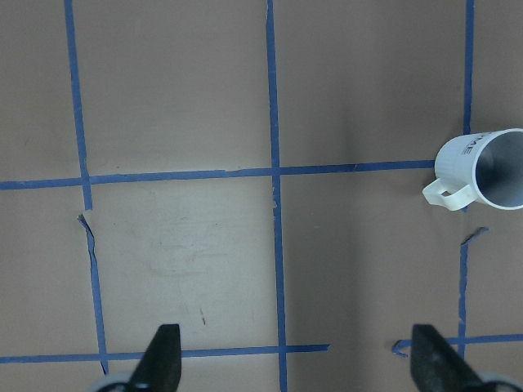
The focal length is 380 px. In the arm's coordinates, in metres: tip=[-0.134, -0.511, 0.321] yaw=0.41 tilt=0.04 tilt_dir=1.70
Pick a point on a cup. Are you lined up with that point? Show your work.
Cup: pixel (483, 167)
Going straight down, the gripper lands at: (273, 223)
Error right in the picture ≈ 0.264 m
Error up in the picture ≈ 0.064 m
Picture right, in the arm's axes = (cos(yaw), sin(yaw)) = (cos(0.41), sin(0.41)) = (0.917, 0.399)
Picture up, in the arm's axes = (-sin(yaw), cos(yaw)) = (-0.399, 0.917)
Move = error right × picture right + error up × picture up = 0.264 × (0.917, 0.399) + 0.064 × (-0.399, 0.917) = (0.217, 0.164) m
Target = tip + move = (-0.134, -0.511) + (0.217, 0.164) = (0.083, -0.347) m
Distance to move = √(0.217² + 0.164²) = 0.272 m
Lined up (within 0.02 m)? 0.272 ≥ 0.02, so no
